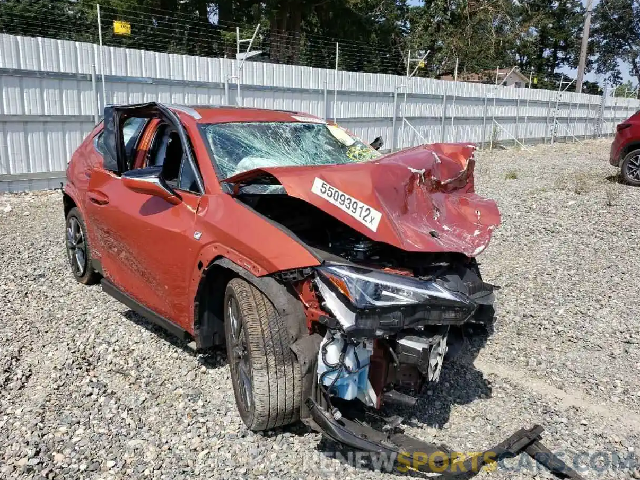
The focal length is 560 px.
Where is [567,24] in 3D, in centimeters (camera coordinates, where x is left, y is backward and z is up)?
(-2230, -5041, 1944)

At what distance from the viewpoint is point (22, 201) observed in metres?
9.22

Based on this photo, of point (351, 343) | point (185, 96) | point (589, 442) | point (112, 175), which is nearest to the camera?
point (351, 343)

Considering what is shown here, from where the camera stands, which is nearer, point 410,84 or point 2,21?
point 2,21

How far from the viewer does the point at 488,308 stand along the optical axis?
11.1ft

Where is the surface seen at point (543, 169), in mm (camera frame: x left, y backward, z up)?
(-5429, -13598, 1717)

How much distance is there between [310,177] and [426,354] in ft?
3.53

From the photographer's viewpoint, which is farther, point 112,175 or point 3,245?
point 3,245

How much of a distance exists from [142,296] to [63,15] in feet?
51.6

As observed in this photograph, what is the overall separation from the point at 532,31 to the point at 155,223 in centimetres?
4964

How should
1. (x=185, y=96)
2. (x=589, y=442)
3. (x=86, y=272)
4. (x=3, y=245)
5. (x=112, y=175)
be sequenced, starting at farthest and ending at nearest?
(x=185, y=96) > (x=3, y=245) > (x=86, y=272) > (x=112, y=175) > (x=589, y=442)

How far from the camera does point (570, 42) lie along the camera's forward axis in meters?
51.2

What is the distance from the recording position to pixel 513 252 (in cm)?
654

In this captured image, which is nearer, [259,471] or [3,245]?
[259,471]

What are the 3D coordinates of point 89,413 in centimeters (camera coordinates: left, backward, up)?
(137, -329, -103)

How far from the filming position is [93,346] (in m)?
4.11

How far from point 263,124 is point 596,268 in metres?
4.03

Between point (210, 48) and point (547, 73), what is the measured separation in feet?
142

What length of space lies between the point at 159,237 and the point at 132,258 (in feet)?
1.72

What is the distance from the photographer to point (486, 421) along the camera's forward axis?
333cm

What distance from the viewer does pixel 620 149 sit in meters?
10.4

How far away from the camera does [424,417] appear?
331 centimetres

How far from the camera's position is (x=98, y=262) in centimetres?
466
